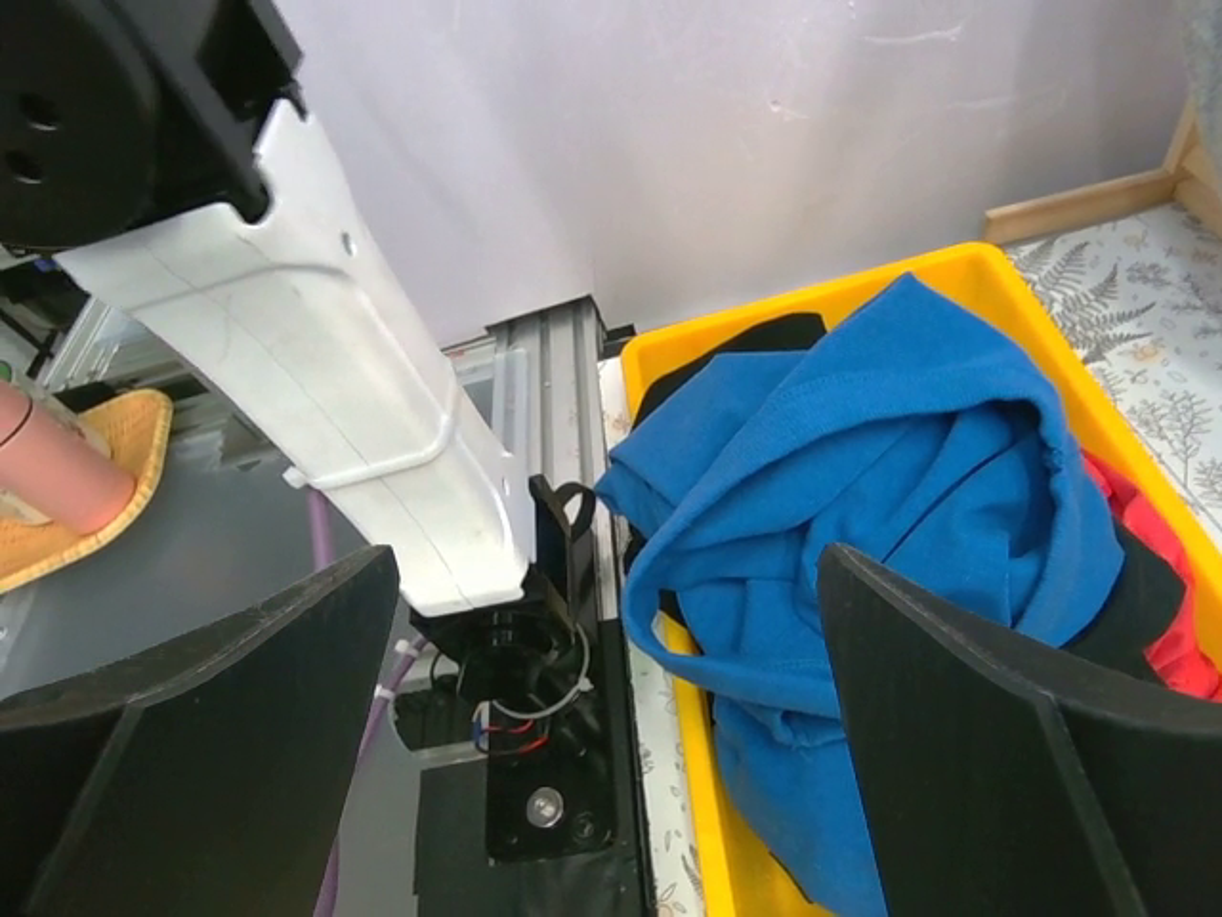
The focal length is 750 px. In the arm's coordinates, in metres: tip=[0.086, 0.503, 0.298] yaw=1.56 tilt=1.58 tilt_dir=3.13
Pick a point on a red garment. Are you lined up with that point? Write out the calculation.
Red garment: pixel (1177, 660)
Spot straight below the gripper: (769, 868)
Offset right in the image: about 0.181 m
Offset up in the image: about 0.058 m
Image right, in the arm's axes = (cos(yaw), sin(yaw)) = (cos(1.56), sin(1.56)) = (0.011, 1.000)
Image up, in the arm's axes = (-sin(yaw), cos(yaw)) = (-1.000, 0.011)
Move = offset right * image right + offset up * image up = 0.181 * (0.011, 1.000) + 0.058 * (-1.000, 0.011) = (-0.056, 0.182) m
New position = tip + move = (0.086, 0.503) + (-0.056, 0.182) = (0.030, 0.685) m
Distance to move = sqrt((-0.056)^2 + 0.182^2) = 0.190 m
Lined up (within 0.02 m)? 0.190 >= 0.02, so no
